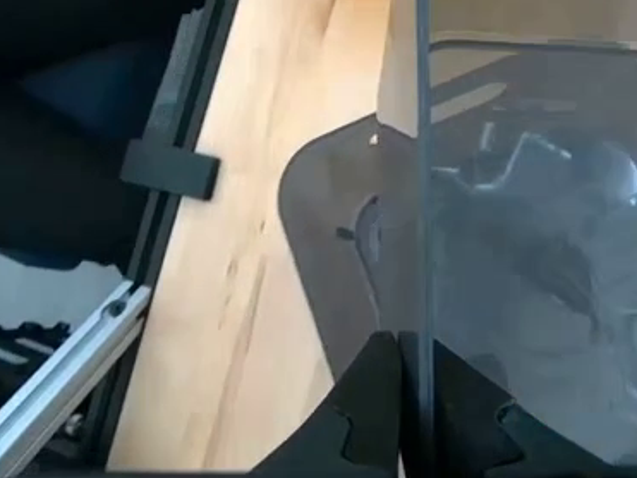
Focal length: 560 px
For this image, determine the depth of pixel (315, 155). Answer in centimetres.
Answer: It's about 30.1 cm away.
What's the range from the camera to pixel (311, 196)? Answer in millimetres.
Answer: Pixel (311, 196) sits about 300 mm away.
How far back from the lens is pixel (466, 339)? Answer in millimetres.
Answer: The depth is 206 mm.
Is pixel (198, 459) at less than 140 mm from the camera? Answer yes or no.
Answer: No.
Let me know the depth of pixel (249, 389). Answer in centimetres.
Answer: Approximately 30.1 cm.
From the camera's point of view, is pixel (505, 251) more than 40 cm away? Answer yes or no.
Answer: No.
